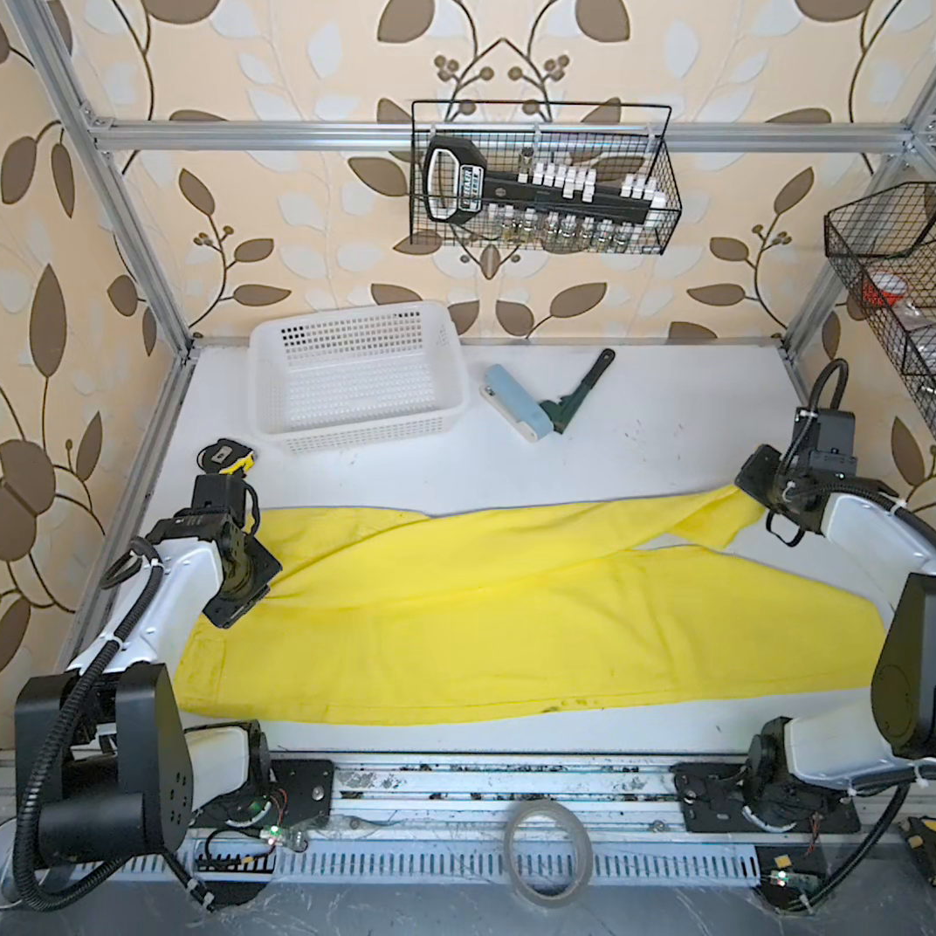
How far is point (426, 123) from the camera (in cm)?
92.6
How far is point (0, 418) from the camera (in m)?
0.785
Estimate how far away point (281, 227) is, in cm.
106.8
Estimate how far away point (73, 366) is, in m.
0.908
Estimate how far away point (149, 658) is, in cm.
45.5
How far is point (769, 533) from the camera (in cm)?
80.3
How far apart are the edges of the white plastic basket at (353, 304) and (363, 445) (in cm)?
27.4
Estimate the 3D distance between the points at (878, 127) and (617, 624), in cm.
80.7
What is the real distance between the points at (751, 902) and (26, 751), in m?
0.731
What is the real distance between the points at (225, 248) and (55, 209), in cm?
26.3
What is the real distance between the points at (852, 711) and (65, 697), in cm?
63.0
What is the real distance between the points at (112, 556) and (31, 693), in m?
0.630
